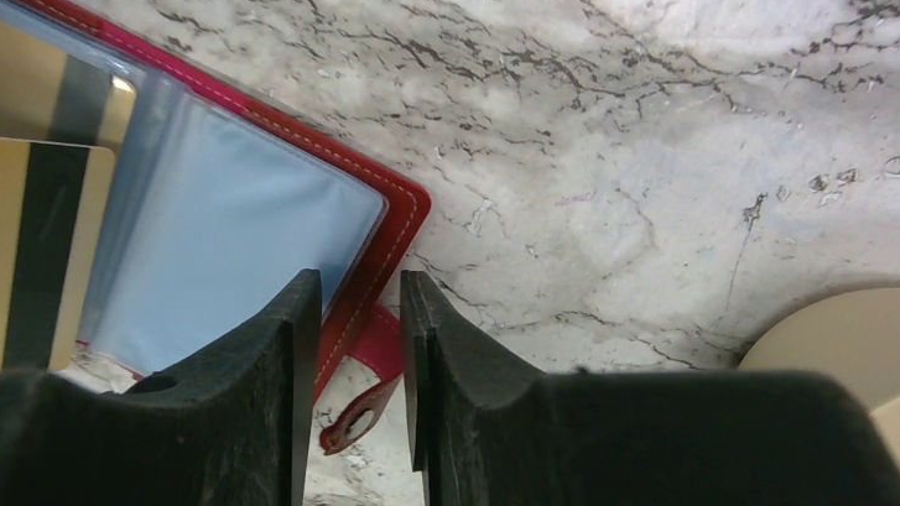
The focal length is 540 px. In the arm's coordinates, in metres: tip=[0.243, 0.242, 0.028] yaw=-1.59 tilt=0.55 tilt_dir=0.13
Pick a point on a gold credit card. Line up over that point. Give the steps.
Gold credit card: pixel (1, 198)
Spot straight below the gripper: (366, 263)
Offset right in the picture: about -0.088 m
Offset up in the picture: about 0.026 m
Picture right, in the arm's axes = (cos(yaw), sin(yaw)) = (cos(-1.59), sin(-1.59)) = (-0.019, -1.000)
Picture up, in the arm's axes = (-sin(yaw), cos(yaw)) = (1.000, -0.019)
Move = offset right * picture right + offset up * picture up = -0.088 * (-0.019, -1.000) + 0.026 * (1.000, -0.019) = (0.028, 0.088) m
Goal = tip + move = (0.243, 0.242) + (0.028, 0.088) = (0.271, 0.330) m
Length of the move = sqrt(0.028^2 + 0.088^2) = 0.092 m
Lined up before the move (within 0.02 m)? 0.092 >= 0.02, so no
